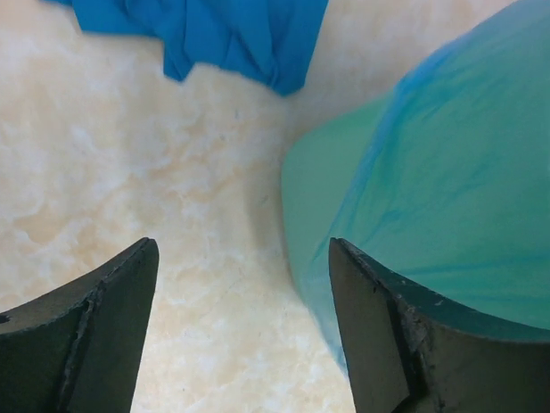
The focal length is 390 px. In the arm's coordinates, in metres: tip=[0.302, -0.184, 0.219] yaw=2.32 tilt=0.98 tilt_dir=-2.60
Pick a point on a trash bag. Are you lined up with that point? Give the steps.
Trash bag: pixel (473, 205)
Spot straight below the gripper: (177, 238)
Error right in the image ≈ 0.075 m
Error up in the image ≈ 0.016 m
Image right, in the arm's axes = (cos(yaw), sin(yaw)) = (cos(2.32), sin(2.32)) = (-0.681, 0.732)
Image up, in the arm's axes = (-sin(yaw), cos(yaw)) = (-0.732, -0.681)
Move = error right × image right + error up × image up = 0.075 × (-0.681, 0.732) + 0.016 × (-0.732, -0.681) = (-0.063, 0.044) m
Goal = tip + move = (0.302, -0.184) + (-0.063, 0.044) = (0.239, -0.140) m
Length of the move = √((-0.063)² + 0.044²) = 0.077 m
Lined up (within 0.02 m)? 0.077 ≥ 0.02, so no
